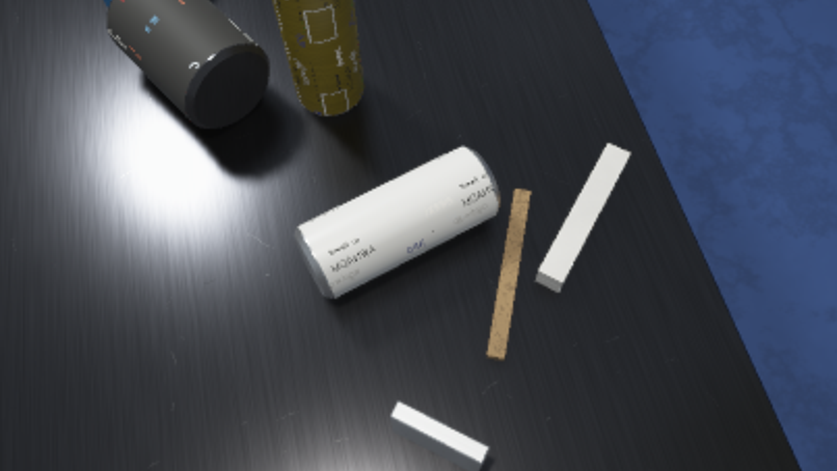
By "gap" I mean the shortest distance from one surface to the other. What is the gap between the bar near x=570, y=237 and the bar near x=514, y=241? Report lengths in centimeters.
1.3 centimeters
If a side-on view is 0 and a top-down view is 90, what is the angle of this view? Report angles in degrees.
64 degrees
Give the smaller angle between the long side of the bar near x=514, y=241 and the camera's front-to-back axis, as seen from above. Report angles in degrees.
13 degrees
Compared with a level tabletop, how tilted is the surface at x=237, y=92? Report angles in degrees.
90 degrees
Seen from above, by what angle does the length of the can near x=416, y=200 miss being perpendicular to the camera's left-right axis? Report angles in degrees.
62 degrees
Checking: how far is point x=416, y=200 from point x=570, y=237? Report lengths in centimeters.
11.0 centimeters
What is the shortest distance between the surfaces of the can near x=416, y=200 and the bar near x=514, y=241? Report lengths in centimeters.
1.3 centimeters
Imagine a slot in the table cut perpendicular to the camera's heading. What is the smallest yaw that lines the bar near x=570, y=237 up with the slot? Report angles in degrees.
60 degrees
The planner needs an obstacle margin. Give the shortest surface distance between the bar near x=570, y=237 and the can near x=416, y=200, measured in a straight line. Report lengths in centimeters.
4.3 centimeters
